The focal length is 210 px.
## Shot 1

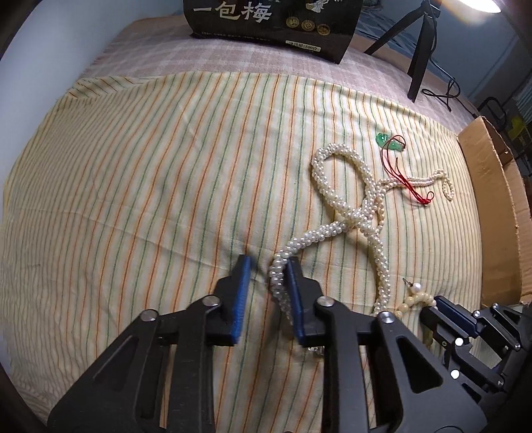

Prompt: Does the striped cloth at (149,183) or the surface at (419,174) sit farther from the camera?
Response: surface at (419,174)

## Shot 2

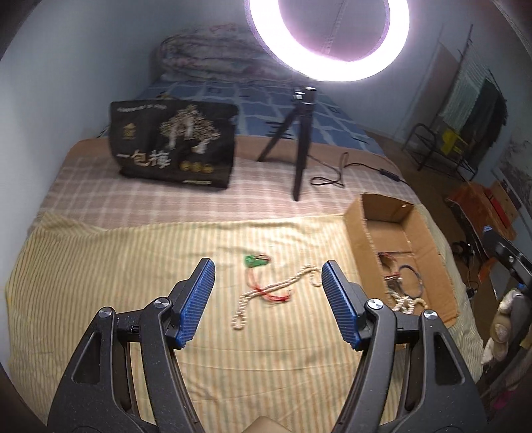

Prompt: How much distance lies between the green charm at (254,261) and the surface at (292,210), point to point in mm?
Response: 122

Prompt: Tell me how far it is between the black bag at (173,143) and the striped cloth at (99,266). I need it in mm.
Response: 217

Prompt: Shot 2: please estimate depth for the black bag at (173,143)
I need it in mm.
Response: 290

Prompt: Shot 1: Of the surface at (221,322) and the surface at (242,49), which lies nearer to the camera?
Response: surface at (221,322)

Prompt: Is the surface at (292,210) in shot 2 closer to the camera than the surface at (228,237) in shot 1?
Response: Nope.

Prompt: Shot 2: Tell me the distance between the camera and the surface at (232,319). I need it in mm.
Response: 215

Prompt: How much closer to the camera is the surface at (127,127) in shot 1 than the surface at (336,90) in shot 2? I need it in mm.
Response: 1308

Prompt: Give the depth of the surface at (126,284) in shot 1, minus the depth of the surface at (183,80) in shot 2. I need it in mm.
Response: -694

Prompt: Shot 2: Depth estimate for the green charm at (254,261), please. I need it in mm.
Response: 273

